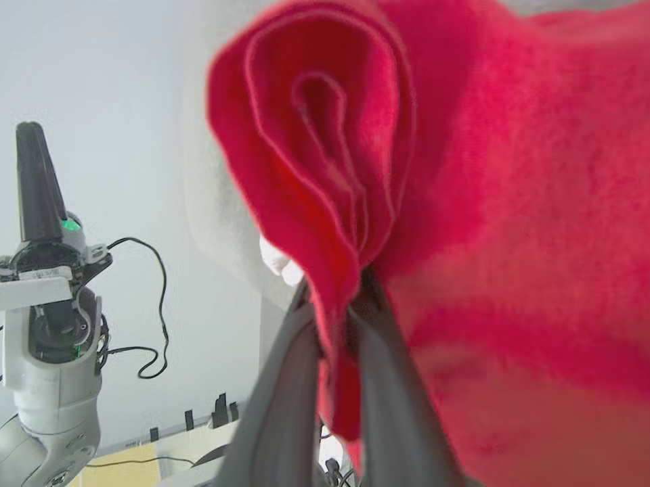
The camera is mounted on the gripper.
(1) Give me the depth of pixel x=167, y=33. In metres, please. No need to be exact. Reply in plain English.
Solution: The camera is separated from pixel x=167, y=33 by 0.77 m.
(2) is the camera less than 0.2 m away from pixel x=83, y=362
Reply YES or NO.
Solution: NO
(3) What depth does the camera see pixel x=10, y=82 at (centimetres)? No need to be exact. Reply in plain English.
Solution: In camera coordinates, pixel x=10, y=82 has a depth of 66 cm.
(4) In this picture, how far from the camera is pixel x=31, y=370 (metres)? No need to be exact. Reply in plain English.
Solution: Pixel x=31, y=370 sits 0.37 m from the camera.
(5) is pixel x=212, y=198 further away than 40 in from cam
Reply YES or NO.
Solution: NO
